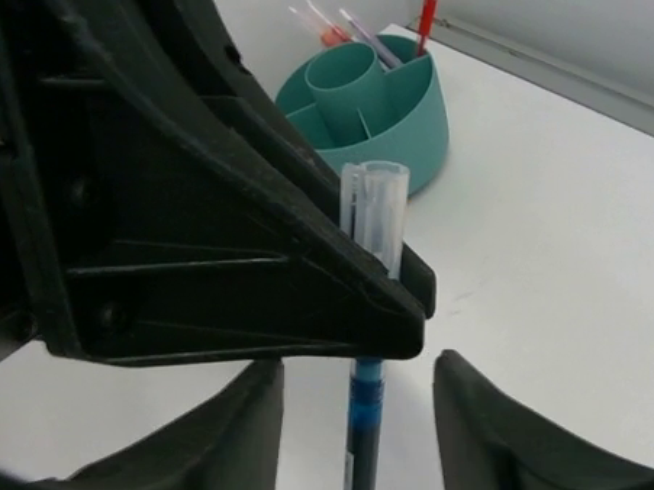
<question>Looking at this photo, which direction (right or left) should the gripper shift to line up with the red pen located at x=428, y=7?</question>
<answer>right</answer>
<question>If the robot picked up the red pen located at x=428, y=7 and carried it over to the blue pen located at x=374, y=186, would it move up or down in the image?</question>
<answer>down</answer>
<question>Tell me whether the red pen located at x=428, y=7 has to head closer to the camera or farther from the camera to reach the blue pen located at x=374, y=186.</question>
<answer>closer</answer>
